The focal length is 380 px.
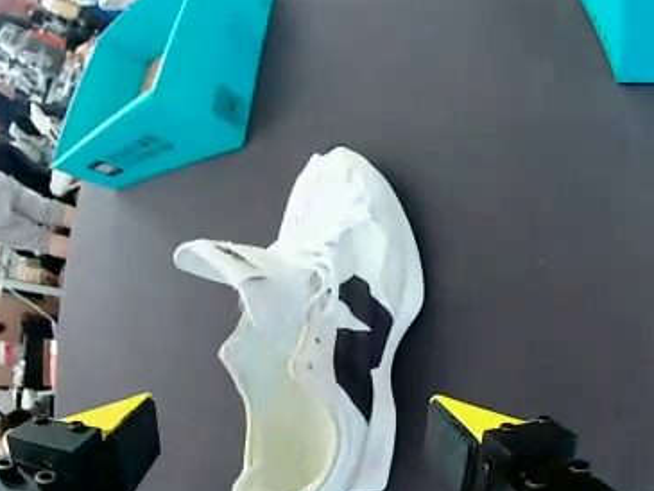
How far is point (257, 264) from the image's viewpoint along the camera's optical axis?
0.637ft

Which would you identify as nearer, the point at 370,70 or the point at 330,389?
the point at 330,389

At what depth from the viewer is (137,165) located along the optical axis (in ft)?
1.683

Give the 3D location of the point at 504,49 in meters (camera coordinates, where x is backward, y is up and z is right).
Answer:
(-0.290, 0.183, 0.168)

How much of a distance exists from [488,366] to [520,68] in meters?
0.252

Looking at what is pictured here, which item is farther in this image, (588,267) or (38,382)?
(38,382)

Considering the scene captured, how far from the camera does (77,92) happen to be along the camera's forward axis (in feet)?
1.832

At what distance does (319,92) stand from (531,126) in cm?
23.0

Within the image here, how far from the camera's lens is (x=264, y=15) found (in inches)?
18.82

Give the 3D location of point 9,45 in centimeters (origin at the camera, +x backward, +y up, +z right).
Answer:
(-261.9, 232.4, -342.1)

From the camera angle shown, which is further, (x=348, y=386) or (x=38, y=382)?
(x=38, y=382)

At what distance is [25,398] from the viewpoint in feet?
6.414

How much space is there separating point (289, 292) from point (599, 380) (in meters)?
0.223

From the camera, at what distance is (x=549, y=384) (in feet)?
0.726

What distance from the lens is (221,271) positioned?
0.599 ft

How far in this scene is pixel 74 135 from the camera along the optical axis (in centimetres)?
56.1

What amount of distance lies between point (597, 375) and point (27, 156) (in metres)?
3.251

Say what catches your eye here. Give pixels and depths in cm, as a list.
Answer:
- shoe [314,325]: 22.0 cm
